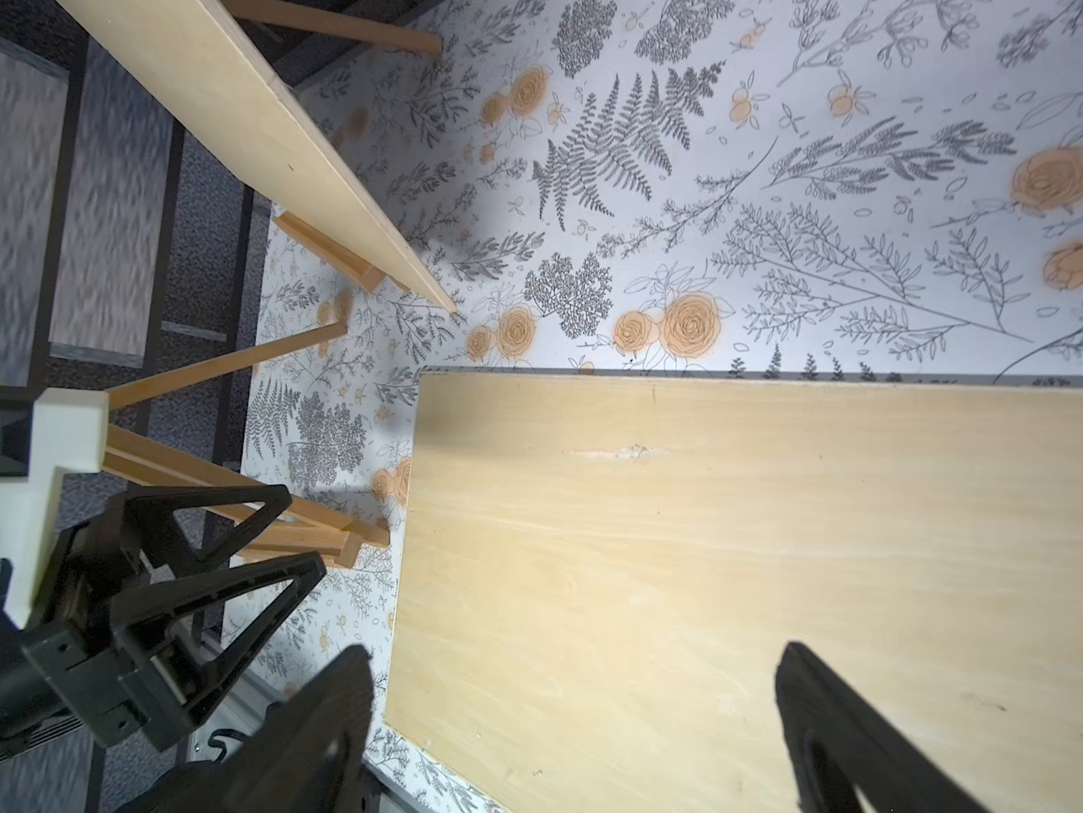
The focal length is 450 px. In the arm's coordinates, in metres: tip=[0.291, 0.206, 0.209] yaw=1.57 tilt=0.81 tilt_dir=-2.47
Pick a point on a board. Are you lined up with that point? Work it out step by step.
Board: pixel (647, 529)
Spot straight below the gripper: (760, 552)
Error right in the image ≈ -0.067 m
Error up in the image ≈ 0.007 m
Image right, in the arm's axes = (cos(yaw), sin(yaw)) = (cos(1.57), sin(1.57)) = (0.001, 1.000)
Image up, in the arm's axes = (-sin(yaw), cos(yaw)) = (-1.000, 0.001)
Move = error right × image right + error up × image up = -0.067 × (0.001, 1.000) + 0.007 × (-1.000, 0.001) = (-0.007, -0.067) m
Goal = tip + move = (0.291, 0.206) + (-0.007, -0.067) = (0.284, 0.139) m
Distance to move = √((-0.007)² + (-0.067)²) = 0.067 m
Lined up (within 0.02 m)? 0.067 ≥ 0.02, so no
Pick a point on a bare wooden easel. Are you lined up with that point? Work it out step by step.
Bare wooden easel: pixel (317, 529)
Spot straight below the gripper: (760, 552)
Error right in the image ≈ -0.361 m
Error up in the image ≈ -0.008 m (measured parallel to the ground, though from here the point appears above the landing spot)
Image right, in the arm's axes = (cos(yaw), sin(yaw)) = (cos(1.57), sin(1.57)) = (0.001, 1.000)
Image up, in the arm's axes = (-sin(yaw), cos(yaw)) = (-1.000, 0.001)
Move = error right × image right + error up × image up = -0.361 × (0.001, 1.000) + (-0.008) × (-1.000, 0.001) = (0.008, -0.361) m
Goal = tip + move = (0.291, 0.206) + (0.008, -0.361) = (0.299, -0.155) m
Distance to move = √(0.008² + (-0.361)²) = 0.361 m
Lined up (within 0.02 m)? 0.361 ≥ 0.02, so no
